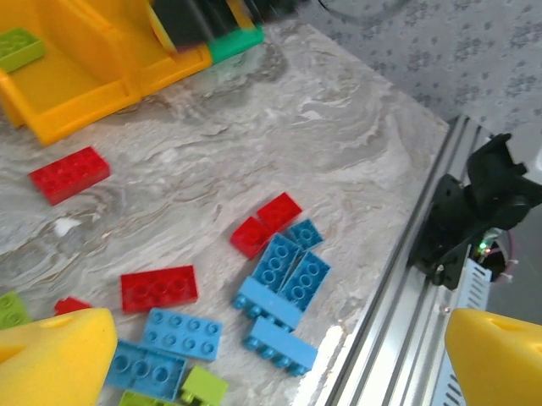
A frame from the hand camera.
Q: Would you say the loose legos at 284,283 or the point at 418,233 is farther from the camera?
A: the point at 418,233
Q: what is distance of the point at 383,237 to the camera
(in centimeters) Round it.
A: about 44 cm
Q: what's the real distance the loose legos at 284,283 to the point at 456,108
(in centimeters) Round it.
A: about 57 cm
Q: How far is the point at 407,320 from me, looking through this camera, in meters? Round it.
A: about 0.38 m
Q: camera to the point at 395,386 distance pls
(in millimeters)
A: about 338 mm
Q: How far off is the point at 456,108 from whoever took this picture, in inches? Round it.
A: about 27 in
